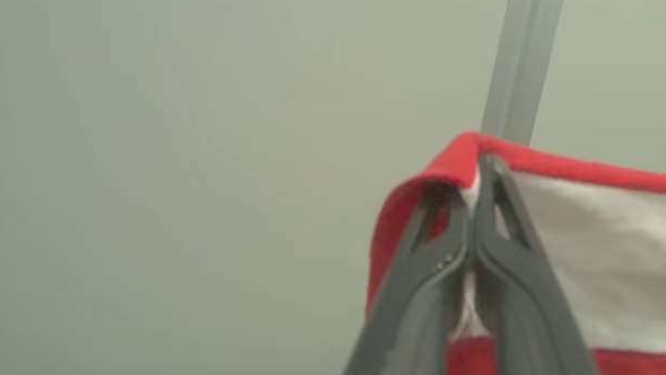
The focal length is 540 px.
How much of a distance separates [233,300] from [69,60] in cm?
26.9

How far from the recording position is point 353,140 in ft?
1.847

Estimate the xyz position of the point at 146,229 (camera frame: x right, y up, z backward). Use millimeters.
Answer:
(-169, -38, -550)

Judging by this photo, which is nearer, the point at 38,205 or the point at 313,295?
the point at 38,205

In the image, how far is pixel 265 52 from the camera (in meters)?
0.522

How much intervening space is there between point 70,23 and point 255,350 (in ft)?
1.177

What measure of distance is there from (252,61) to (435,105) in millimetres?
191

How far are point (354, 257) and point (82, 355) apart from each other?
269 millimetres

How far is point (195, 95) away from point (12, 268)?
0.217 metres

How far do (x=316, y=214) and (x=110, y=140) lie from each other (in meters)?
0.198

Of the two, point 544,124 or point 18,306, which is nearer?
point 18,306

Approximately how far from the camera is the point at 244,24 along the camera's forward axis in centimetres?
51.2

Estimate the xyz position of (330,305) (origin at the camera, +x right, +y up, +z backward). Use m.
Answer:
(-0.001, -0.128, -0.613)

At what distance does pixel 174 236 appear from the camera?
1.828 ft

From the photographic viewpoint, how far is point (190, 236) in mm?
560

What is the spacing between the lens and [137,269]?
22.02 inches

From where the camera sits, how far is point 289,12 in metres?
0.516

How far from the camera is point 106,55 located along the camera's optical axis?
19.61 inches

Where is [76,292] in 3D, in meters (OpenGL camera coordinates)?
(-0.230, -0.094, -0.555)

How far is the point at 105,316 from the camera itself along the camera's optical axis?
56.7cm

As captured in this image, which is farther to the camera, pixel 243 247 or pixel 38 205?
pixel 243 247
